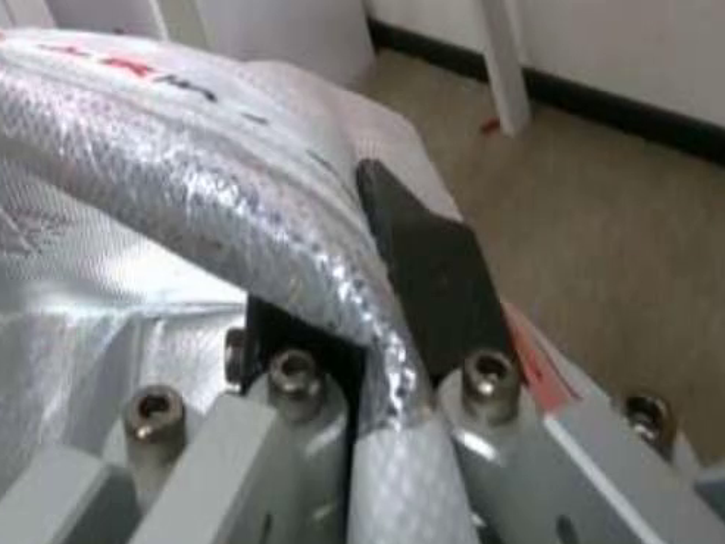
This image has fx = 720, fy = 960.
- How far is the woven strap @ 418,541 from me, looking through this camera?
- Around 9.0 centimetres
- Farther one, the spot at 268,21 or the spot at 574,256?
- The spot at 268,21
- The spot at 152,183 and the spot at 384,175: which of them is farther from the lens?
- The spot at 384,175
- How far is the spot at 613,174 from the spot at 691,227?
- Around 14.7 centimetres
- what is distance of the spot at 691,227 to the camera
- Around 103.4 centimetres
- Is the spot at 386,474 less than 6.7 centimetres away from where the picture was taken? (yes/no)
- No
